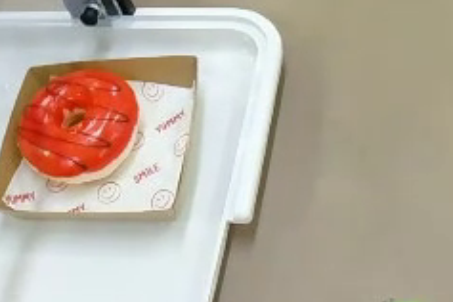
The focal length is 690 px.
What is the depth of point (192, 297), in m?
0.43
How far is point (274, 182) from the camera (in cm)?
47.6
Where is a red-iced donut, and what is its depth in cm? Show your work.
Position in the image: (79, 125)
Endpoints: (20, 125), (136, 125)
Size in pixels = 136 - 20 = 116 px
Actual size ≈ 8.7 cm
Depth = focal length × actual size / size in pixels = 690 × 8.7 / 116 = 51.7 cm
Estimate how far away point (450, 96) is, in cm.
47.9
